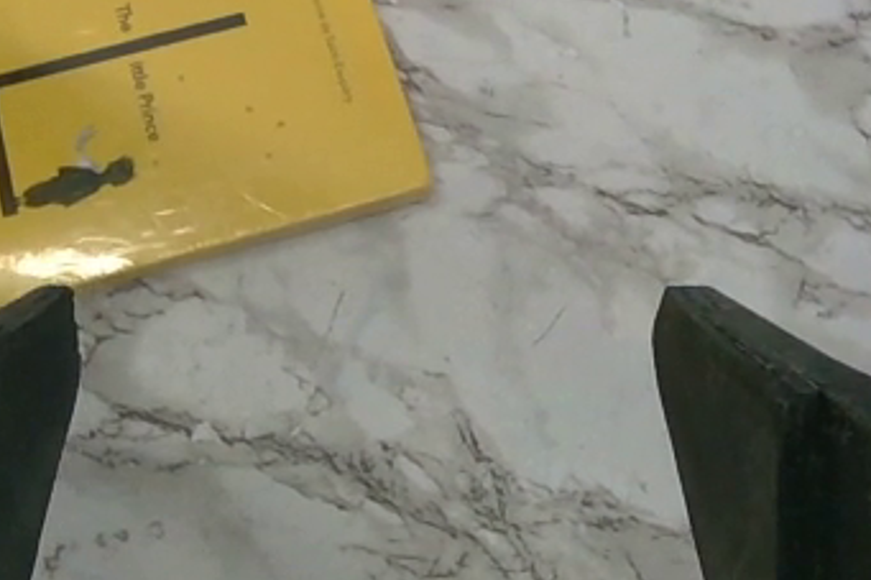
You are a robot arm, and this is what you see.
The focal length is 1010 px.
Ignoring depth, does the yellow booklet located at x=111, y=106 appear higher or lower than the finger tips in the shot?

higher

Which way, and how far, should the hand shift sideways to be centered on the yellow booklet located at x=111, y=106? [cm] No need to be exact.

11 left

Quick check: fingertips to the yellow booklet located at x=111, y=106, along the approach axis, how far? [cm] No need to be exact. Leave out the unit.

20

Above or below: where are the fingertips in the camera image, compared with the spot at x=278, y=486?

above

